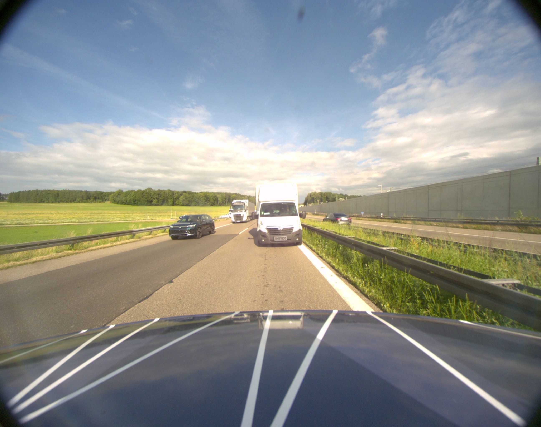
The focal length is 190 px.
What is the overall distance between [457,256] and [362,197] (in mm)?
52463

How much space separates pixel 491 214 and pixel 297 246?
27.0 metres

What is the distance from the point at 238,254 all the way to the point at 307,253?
2.81 m

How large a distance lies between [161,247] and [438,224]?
2710cm

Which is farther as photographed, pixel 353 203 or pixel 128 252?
pixel 353 203

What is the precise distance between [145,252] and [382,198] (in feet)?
151

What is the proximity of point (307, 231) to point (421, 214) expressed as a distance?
101 feet

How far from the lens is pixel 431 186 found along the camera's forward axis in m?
29.5

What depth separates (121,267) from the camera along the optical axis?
21.0ft

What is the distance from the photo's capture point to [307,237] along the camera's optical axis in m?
10.1

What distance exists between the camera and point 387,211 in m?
40.8

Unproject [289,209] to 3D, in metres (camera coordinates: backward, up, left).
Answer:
(-10.43, 0.35, -0.97)

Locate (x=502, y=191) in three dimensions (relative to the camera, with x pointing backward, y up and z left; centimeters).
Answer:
(-2043, 260, -2486)

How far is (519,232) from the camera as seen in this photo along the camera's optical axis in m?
14.3

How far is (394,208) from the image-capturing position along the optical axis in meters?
38.4

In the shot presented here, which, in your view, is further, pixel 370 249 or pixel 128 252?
pixel 128 252

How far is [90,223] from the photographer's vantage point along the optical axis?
50.9m

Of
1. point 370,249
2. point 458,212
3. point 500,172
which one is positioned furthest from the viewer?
point 458,212

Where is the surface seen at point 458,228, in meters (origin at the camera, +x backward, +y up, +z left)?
(-18.59, -1.25, -18.32)

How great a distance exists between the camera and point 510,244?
955 centimetres

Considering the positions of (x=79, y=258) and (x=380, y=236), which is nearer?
(x=380, y=236)

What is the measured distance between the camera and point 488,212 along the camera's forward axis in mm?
21757

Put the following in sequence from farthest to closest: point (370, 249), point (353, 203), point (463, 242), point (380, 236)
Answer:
point (353, 203), point (463, 242), point (380, 236), point (370, 249)
